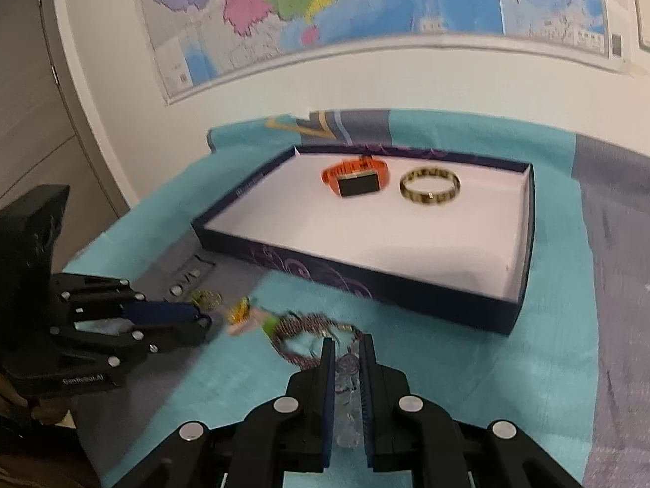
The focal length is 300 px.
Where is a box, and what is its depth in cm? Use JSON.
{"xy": [454, 261], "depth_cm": 21.6}
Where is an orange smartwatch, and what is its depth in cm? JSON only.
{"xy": [358, 176], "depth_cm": 29.1}
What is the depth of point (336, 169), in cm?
33.1
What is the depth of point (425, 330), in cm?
18.0
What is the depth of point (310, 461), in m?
0.066
